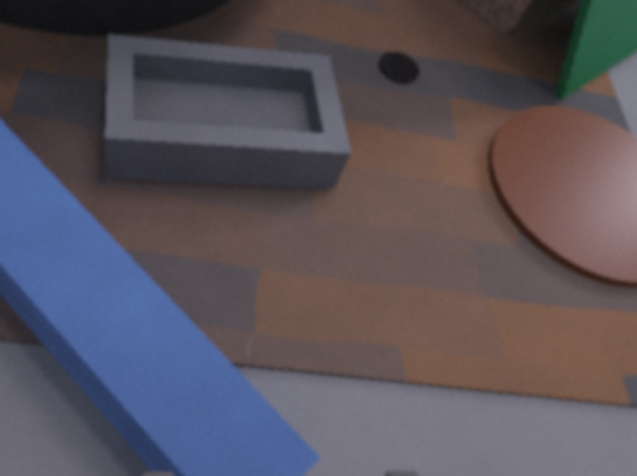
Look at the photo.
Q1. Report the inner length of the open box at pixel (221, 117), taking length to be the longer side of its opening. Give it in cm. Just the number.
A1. 6.4

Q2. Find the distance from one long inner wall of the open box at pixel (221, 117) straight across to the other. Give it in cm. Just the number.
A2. 3.1

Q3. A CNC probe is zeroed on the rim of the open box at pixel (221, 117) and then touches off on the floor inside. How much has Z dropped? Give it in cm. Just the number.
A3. 1.1

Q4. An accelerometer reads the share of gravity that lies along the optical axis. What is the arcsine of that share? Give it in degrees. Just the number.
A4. 52

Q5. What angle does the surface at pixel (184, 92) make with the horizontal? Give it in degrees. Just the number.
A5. 2

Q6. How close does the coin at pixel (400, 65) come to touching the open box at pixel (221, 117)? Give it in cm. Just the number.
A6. 3.5

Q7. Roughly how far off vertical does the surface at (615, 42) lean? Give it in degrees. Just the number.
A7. 21

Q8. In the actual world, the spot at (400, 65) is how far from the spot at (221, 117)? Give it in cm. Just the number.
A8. 9.2

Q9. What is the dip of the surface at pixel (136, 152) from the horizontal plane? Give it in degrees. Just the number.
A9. 90

